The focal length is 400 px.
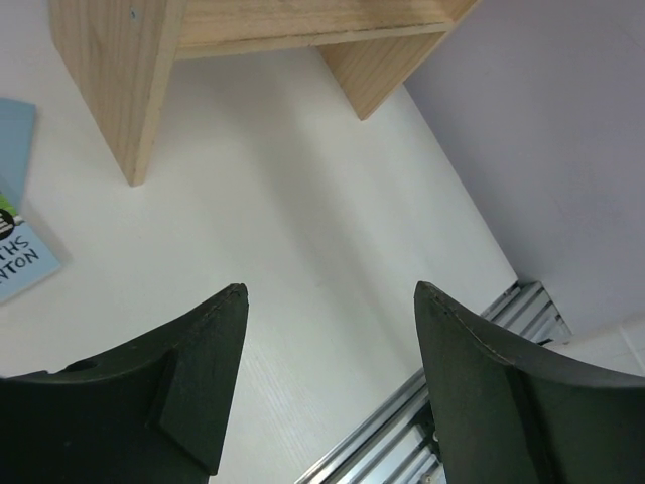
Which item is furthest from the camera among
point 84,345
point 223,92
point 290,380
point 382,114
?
point 382,114

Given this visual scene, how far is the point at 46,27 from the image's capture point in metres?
0.454

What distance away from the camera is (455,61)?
28.11 inches

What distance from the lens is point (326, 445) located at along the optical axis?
1.479ft

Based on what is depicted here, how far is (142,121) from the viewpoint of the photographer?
338 mm

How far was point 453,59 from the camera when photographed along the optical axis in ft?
2.350

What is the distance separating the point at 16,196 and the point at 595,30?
750 millimetres

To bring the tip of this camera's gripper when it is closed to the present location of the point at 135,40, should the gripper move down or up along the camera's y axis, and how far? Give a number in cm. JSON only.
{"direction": "up", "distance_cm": 16.9}

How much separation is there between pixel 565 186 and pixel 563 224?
0.070 meters

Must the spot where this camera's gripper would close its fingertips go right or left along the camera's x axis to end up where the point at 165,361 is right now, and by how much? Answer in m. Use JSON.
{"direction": "left", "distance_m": 0.034}

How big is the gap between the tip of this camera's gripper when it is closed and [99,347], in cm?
32.5

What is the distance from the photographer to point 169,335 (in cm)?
9.4

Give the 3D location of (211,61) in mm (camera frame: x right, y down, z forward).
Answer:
(-165, -257, 554)

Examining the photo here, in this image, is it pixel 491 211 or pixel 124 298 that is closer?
pixel 124 298

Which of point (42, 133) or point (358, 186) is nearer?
point (42, 133)

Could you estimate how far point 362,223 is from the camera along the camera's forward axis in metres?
0.591

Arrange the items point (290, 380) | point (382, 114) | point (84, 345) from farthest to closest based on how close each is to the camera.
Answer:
point (382, 114), point (290, 380), point (84, 345)

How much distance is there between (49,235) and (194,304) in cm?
15.5

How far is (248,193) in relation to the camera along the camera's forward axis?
0.512 metres

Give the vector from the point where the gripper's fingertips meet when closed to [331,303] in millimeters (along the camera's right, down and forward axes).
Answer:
(3, 60, 368)

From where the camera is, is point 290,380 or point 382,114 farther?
point 382,114

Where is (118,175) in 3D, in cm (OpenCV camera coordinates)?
(-23.4, -7.5, 43.7)

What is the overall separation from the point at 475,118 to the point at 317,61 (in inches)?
12.09

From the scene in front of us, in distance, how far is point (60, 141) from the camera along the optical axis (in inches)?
16.51

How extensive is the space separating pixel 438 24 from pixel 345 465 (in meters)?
0.536

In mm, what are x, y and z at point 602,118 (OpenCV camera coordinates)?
(414, -187, 587)

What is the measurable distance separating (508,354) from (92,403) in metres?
0.074
